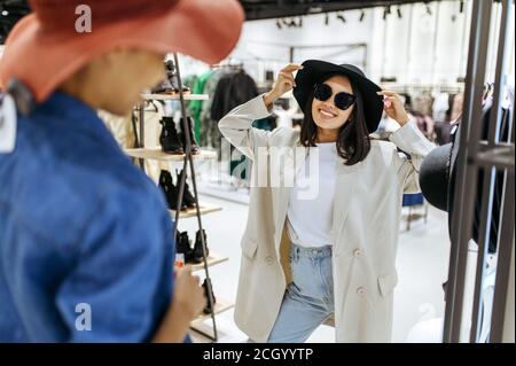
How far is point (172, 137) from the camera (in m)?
2.500
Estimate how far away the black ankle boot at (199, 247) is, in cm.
258.4
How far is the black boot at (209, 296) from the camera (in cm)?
256.2
